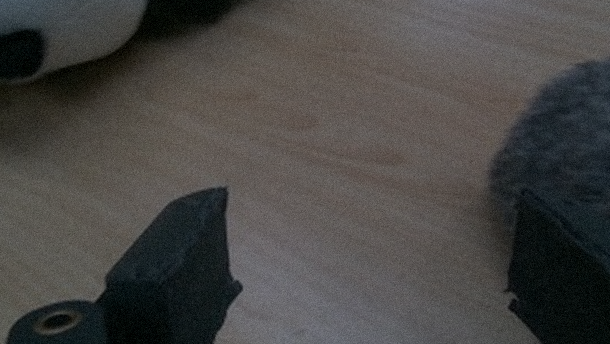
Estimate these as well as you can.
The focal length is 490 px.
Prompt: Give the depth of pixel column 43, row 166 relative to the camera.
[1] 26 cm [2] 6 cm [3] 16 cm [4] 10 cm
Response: 1

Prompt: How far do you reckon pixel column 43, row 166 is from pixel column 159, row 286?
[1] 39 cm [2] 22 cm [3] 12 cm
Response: 2

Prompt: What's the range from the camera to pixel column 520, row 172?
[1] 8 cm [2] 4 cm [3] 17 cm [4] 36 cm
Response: 3

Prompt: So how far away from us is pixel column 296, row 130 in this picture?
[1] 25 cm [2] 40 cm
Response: 1

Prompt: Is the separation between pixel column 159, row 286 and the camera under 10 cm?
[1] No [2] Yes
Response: 2

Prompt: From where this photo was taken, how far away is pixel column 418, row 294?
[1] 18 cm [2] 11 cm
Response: 1

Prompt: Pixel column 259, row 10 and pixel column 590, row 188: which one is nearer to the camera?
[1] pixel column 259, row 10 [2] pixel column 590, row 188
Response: 2

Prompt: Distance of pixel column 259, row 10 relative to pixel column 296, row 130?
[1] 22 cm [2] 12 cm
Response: 2

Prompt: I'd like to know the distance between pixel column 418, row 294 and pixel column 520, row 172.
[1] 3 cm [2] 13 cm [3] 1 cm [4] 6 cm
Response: 4

